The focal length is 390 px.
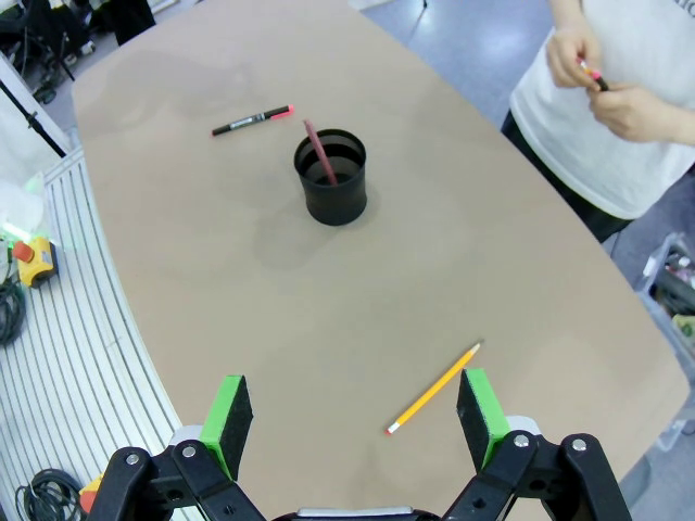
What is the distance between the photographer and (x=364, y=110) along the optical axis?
58.3 centimetres

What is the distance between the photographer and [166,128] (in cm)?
59.7

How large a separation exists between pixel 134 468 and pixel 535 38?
8.843 ft

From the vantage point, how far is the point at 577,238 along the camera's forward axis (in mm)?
491

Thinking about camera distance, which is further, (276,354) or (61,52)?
(61,52)

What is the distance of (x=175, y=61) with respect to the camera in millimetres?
662

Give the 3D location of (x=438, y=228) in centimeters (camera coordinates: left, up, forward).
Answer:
(-11.9, 5.5, 50.7)

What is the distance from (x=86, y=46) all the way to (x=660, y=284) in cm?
363.8

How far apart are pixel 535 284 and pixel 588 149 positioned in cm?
29.0

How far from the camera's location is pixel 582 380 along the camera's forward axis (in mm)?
427

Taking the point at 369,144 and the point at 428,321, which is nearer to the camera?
the point at 428,321

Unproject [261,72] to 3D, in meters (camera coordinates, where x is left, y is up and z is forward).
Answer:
(0.154, 0.352, 0.628)

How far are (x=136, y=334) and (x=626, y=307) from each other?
0.777m

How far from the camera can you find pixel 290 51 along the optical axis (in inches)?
25.35

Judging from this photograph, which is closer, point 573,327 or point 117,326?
point 573,327

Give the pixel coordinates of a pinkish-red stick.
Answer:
(317, 149)

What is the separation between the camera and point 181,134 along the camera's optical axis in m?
0.590

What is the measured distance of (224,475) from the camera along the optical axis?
0.088 m
